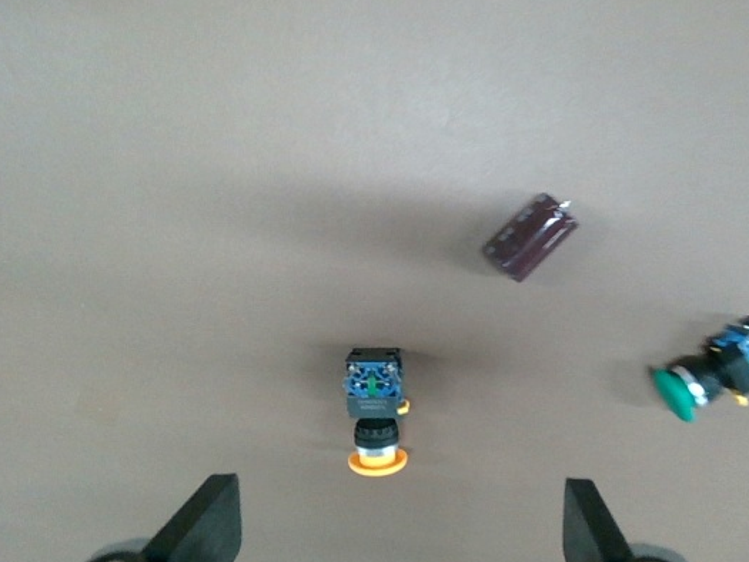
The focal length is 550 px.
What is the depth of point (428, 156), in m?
0.344
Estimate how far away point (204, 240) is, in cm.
35.7
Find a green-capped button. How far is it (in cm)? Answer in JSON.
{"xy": [716, 371], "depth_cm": 35.1}
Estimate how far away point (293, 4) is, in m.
0.326
